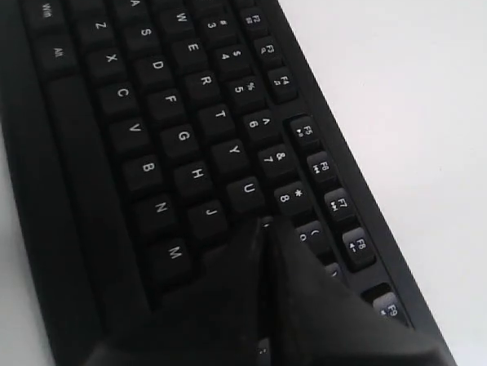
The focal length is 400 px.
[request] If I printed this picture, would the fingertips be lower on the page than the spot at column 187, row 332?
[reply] No.
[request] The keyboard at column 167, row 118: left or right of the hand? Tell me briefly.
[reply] Should be left.
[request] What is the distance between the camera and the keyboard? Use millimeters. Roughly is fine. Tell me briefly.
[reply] Close to 184 millimetres.
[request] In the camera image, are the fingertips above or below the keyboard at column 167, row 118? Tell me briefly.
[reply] In the camera image, the fingertips are below the keyboard at column 167, row 118.
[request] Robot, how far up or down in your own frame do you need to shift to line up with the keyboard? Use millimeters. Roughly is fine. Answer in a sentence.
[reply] Moving 25 millimetres up aligns it.
